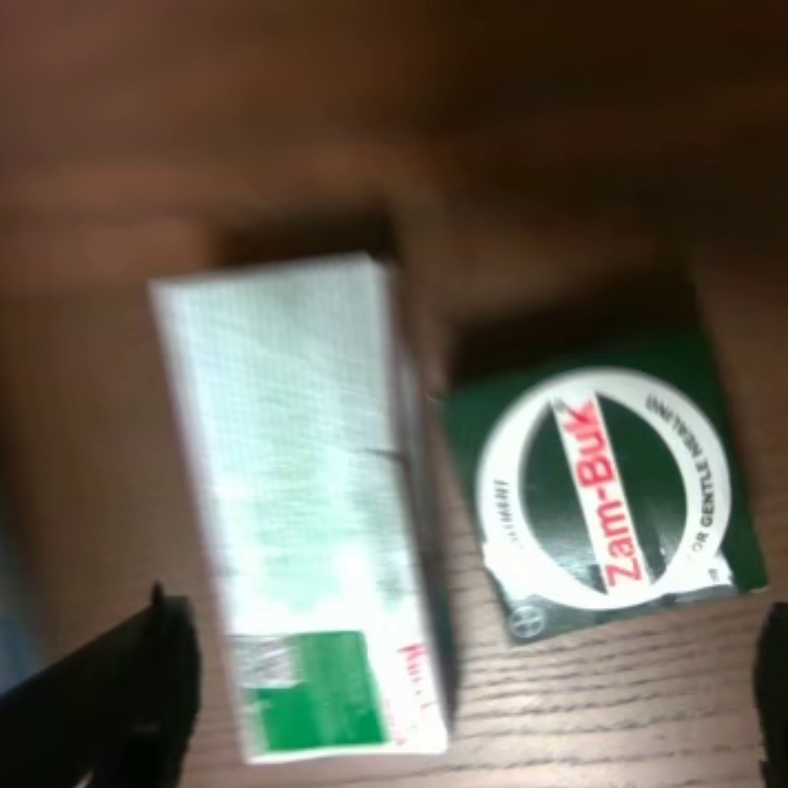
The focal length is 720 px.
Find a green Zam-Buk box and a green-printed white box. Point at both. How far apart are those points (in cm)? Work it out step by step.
Green Zam-Buk box: at (587, 434), depth ≈ 16.0 cm
Green-printed white box: at (284, 350), depth ≈ 16.0 cm
Gap in the image plane ≈ 7.0 cm
Depth gap = 16.0 − 16.0 = 0.0 cm
Distance = √(gap in the image plane² + depth gap²) = √(7.0² + 0.0²) = 7.0 cm
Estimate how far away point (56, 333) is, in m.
0.191
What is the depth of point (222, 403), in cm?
16.3
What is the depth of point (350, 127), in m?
0.178
